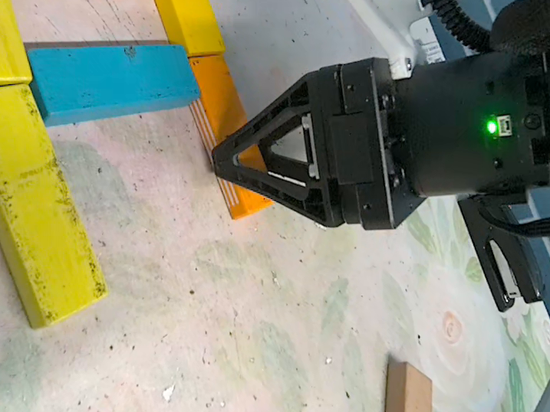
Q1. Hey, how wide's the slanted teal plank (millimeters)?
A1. About 32 millimeters

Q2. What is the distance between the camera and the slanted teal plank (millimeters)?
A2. About 238 millimeters

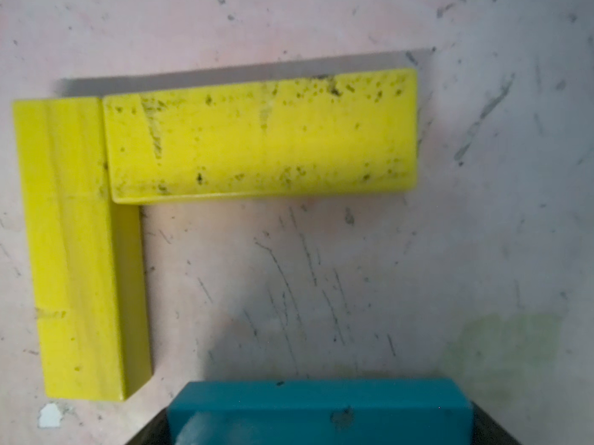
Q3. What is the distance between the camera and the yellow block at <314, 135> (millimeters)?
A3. About 82 millimeters

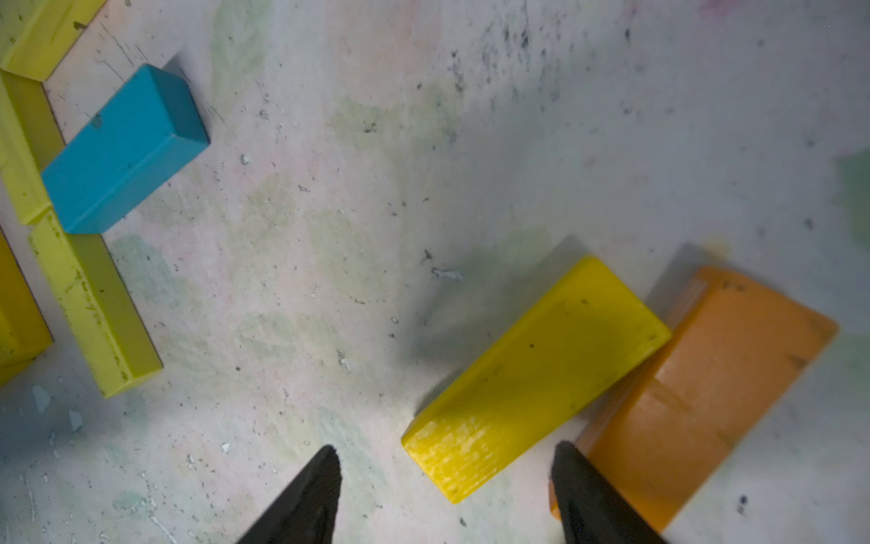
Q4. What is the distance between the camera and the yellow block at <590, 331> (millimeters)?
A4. About 93 millimeters

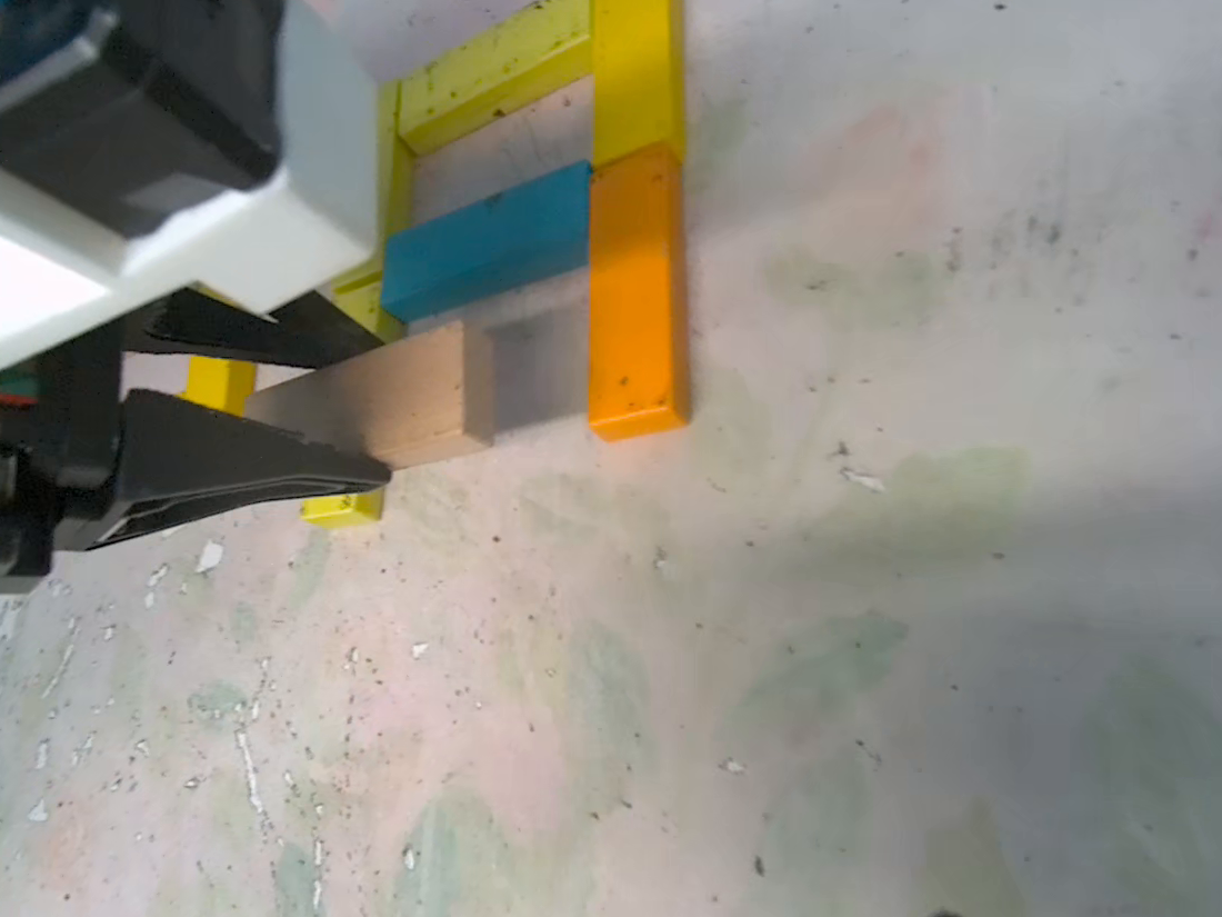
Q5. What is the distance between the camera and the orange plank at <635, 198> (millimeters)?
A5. About 244 millimeters

